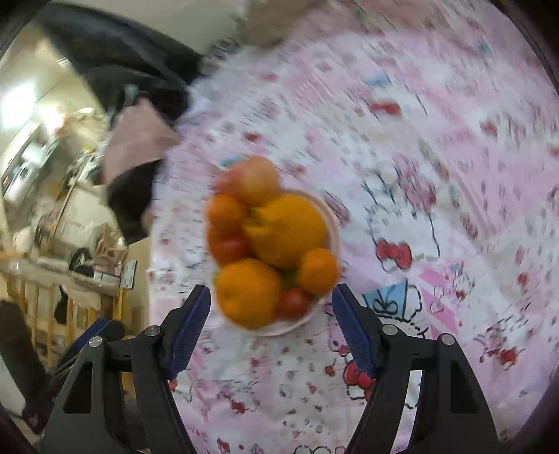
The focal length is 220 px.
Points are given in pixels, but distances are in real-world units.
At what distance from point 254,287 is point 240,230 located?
2.49 inches

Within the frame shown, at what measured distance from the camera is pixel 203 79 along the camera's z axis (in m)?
0.95

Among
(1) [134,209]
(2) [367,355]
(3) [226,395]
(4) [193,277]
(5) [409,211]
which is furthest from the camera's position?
(1) [134,209]

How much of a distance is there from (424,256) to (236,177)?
22.4 centimetres

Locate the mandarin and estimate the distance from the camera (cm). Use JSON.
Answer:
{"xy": [318, 267], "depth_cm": 18.9}

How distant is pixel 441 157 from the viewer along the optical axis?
18.3 centimetres

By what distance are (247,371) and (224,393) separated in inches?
2.28

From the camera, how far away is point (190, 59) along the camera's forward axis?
0.92 metres

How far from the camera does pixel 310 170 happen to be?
0.30 meters

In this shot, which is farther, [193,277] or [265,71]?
[265,71]

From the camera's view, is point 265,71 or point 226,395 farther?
point 265,71

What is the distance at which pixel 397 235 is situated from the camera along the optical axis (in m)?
0.21

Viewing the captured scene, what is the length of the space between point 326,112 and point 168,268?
1.375ft

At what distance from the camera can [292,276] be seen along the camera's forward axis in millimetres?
233

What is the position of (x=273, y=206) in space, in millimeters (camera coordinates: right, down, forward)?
(3, -26, 211)

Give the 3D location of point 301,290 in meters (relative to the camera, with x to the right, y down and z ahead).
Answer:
(0.031, 0.059, 0.212)

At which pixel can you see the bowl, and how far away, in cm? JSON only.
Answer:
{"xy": [333, 223], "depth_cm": 23.6}

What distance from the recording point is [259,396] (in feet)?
0.70

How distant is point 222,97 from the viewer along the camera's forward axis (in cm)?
61.6
